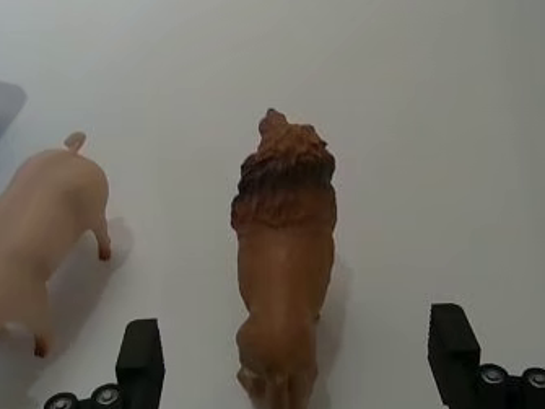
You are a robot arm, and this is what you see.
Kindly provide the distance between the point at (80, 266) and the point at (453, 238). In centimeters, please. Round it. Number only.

15

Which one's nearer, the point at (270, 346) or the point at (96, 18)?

point at (270, 346)

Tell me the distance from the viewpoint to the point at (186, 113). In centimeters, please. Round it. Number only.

32

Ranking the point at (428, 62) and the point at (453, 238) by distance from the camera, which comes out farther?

point at (428, 62)

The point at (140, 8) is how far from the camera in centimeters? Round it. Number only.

38

